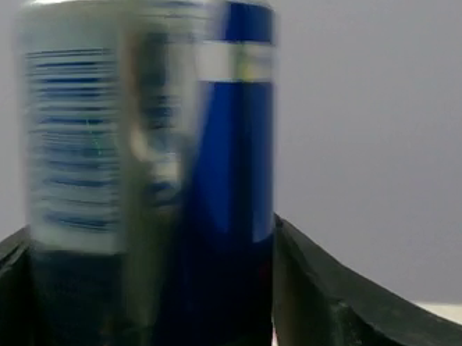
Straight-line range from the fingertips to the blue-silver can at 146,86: 57 mm.
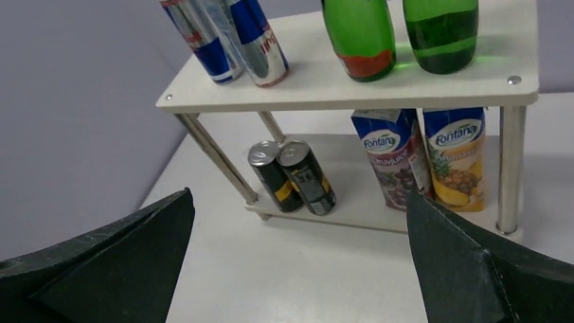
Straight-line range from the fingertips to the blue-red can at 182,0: 377 mm.
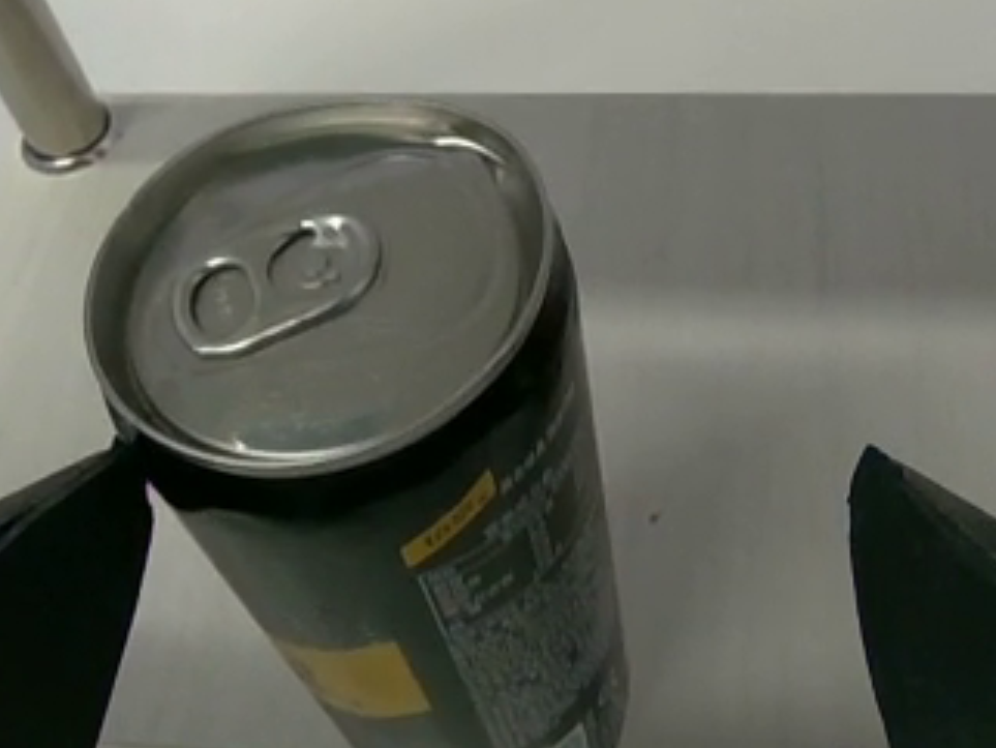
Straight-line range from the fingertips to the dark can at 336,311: 30 mm.
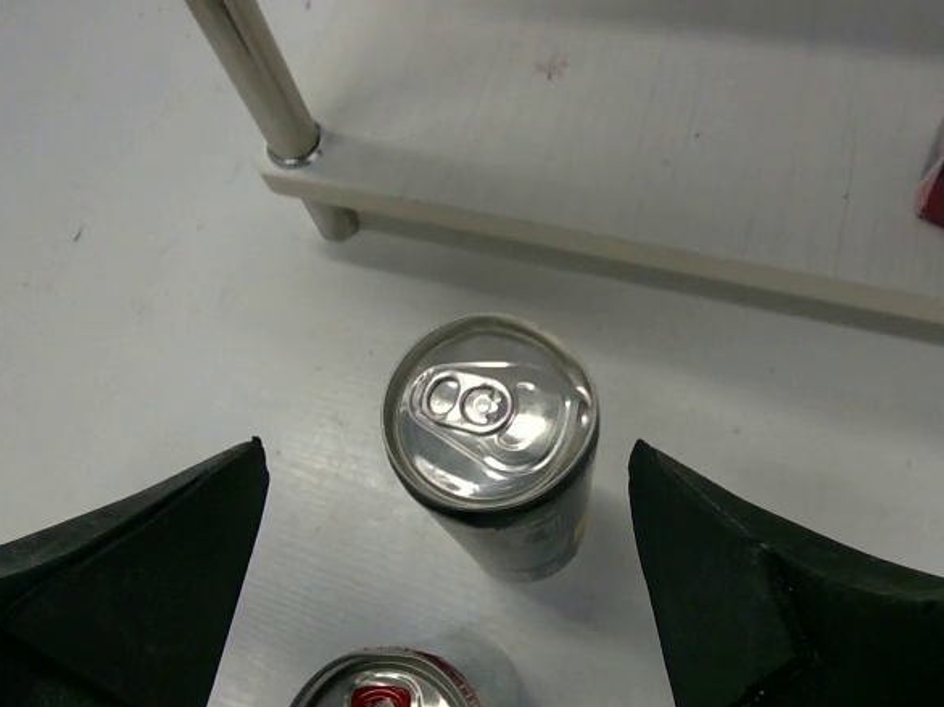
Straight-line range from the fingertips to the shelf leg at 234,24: 196 mm.
